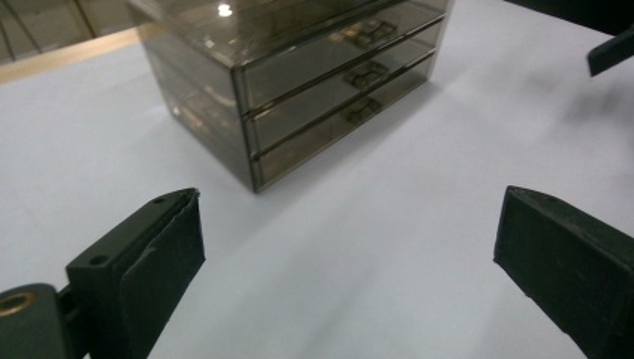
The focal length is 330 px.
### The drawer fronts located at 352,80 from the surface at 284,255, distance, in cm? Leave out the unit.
13.9

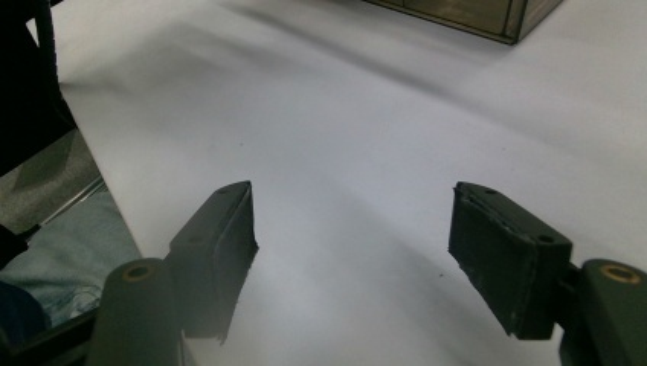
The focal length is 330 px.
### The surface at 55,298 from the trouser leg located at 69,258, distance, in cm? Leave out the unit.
3.5

